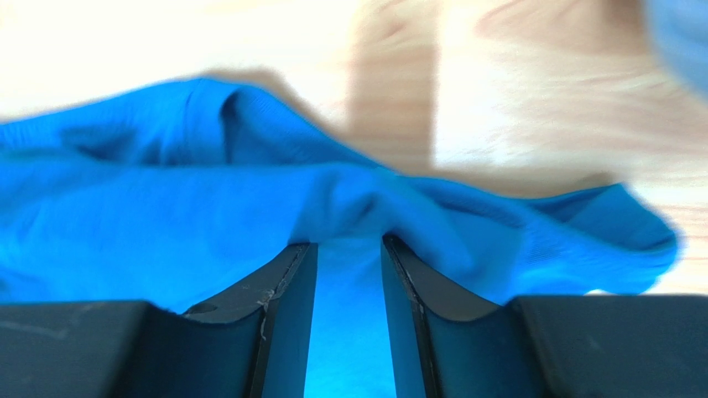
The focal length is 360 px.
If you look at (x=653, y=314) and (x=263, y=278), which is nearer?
(x=653, y=314)

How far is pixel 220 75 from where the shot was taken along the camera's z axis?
5.36 inches

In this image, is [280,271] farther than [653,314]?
Yes

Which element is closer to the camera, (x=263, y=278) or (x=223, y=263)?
(x=263, y=278)

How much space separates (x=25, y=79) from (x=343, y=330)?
168 millimetres

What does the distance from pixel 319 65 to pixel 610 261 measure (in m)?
0.126

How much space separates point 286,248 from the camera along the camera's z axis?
12.1cm

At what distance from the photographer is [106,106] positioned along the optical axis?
0.141 meters

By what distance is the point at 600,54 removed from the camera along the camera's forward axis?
120 mm

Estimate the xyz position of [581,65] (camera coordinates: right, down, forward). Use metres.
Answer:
(0.080, -0.046, 0.122)

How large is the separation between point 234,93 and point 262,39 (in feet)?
0.073

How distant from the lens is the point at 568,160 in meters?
0.137

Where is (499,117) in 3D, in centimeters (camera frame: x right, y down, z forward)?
(5.6, -3.0, 13.3)

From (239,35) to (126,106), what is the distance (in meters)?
0.055

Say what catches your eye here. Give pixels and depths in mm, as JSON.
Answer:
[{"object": "teal cloth", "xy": [166, 208], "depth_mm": 137}]

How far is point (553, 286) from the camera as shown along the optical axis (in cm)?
13.5

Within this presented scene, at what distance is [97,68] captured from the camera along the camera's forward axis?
0.140 meters

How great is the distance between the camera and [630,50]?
119 millimetres
